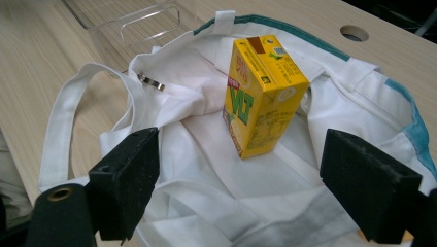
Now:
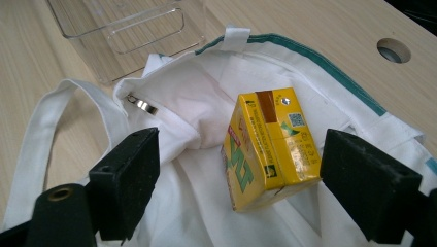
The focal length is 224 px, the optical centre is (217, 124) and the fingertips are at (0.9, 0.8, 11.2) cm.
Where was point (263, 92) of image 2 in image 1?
[252, 38]
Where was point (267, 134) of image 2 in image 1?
[259, 60]
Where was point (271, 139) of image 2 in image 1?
[263, 63]
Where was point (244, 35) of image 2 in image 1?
[231, 16]
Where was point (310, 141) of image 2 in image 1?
[292, 62]
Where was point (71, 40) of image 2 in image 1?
[90, 31]
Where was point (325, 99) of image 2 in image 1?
[302, 56]
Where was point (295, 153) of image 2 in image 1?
[282, 70]
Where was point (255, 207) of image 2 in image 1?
[258, 154]
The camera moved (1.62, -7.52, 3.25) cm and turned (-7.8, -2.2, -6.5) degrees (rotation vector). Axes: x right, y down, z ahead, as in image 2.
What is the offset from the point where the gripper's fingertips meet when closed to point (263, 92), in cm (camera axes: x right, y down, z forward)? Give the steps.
Same point in image 1: (252, 38)
Lens distortion: small
Corrected for the turn = (252, 38) rotated by (7.8, 2.2, 6.5) degrees = (275, 6)
Shift in y = 6 - 92 = -86 px
Pixels from centre = 6 - 124 = -118 px
Depth = (focal length * move down - pixels from centre * move ahead) / shift = (224 * (-7.52) - (-118) * 3.25) / (-86) = (-1684.48 - (-383.5)) / (-86) = -1300.98 / (-86) = 15.1 cm
Right of the camera = (x - centre x) * depth / focal length = (263 - 217) * 15.1 / 224 = 3.1 cm
Down from the camera = (y - centre y) * depth / focal length = (92 - 124) * 15.1 / 224 = -2.2 cm
From the fingertips = (right, down, depth) - fingertips = (3.1, -2.2, 15.1) - (0.9, 0.8, 11.2) = (2.2, -3.0, 3.9) cm
Between the fingers? no
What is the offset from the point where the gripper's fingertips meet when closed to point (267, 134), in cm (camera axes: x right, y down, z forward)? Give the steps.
Same point in image 1: (259, 60)
Lens distortion: small
Corrected for the turn = (259, 60) rotated by (7.8, 2.2, 6.5) degrees = (279, 31)
Shift in y = 31 - 134 = -103 px
Pixels from centre = 31 - 124 = -93 px
Depth = (focal length * move down - pixels from centre * move ahead) / shift = (224 * (-7.52) - (-93) * 3.25) / (-103) = (-1684.48 - (-302.25)) / (-103) = -1382.23 / (-103) = 13.4 cm
Right of the camera = (x - centre x) * depth / focal length = (267 - 217) * 13.4 / 224 = 3.0 cm
Down from the camera = (y - centre y) * depth / focal length = (134 - 124) * 13.4 / 224 = 0.6 cm
From the fingertips = (right, down, depth) - fingertips = (3.0, 0.6, 13.4) - (0.9, 0.8, 11.2) = (2.1, -0.2, 2.2) cm
Between the fingers? no
